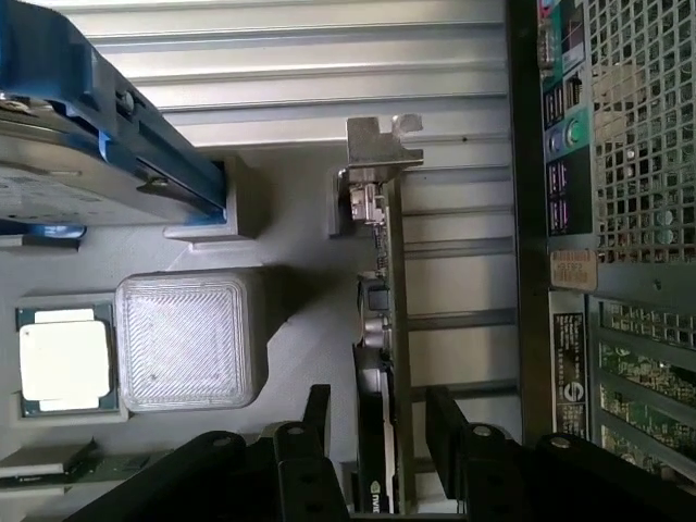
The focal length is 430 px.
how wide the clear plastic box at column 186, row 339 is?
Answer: approximately 3.0 centimetres
